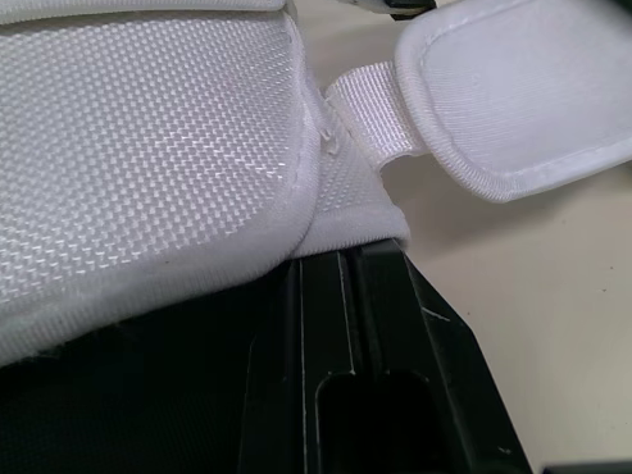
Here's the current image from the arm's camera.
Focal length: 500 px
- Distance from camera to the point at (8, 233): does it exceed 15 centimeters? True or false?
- false
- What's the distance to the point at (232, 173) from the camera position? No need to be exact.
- 7 centimeters
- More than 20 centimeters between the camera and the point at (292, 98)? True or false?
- false
